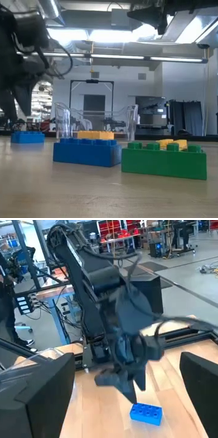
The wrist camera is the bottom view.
From the surface at x=44, y=337 to the surface at x=46, y=426 it is 2.79 meters.
The depth at the surface at x=144, y=412 is 0.43 meters.
The surface at x=144, y=412 and the surface at x=87, y=266 are 0.33 meters apart.
The surface at x=87, y=266 appears at a camera distance of 0.38 meters.
